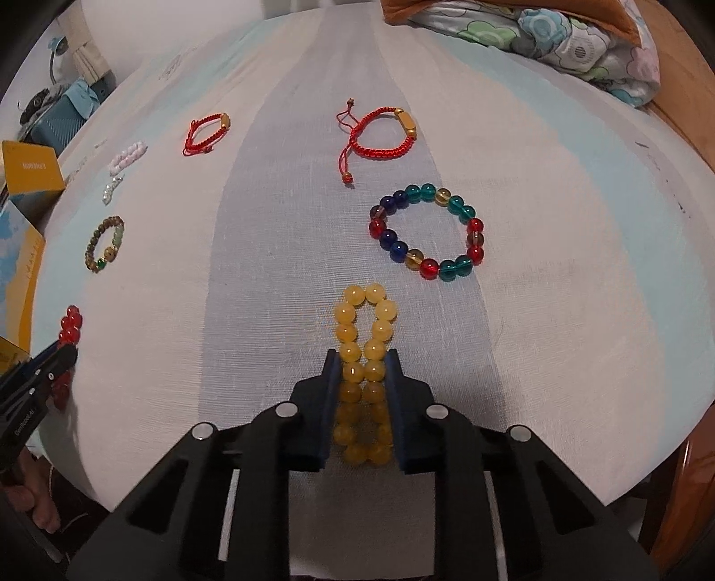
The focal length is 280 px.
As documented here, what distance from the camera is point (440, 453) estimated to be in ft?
0.206

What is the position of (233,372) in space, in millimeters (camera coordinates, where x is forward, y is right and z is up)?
(121, -65, -40)

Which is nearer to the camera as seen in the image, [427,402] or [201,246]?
[427,402]

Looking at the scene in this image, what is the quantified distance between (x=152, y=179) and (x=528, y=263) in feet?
1.070

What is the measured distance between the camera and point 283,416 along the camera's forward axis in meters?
0.072

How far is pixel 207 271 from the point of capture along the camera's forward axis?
0.146 m

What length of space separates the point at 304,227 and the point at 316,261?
0.025 metres

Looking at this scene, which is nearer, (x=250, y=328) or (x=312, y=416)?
(x=312, y=416)

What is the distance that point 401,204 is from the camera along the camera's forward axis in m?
0.158

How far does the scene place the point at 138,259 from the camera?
155 millimetres

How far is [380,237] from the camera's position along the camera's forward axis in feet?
0.485

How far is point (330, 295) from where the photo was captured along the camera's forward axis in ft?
0.449

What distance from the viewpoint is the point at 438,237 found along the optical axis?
0.149m

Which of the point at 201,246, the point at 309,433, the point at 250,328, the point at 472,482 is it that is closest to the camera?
the point at 472,482

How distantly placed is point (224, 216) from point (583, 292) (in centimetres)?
23.4

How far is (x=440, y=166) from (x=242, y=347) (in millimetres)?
168

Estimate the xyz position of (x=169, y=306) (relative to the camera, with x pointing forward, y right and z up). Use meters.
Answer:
(0.138, -0.120, -0.009)
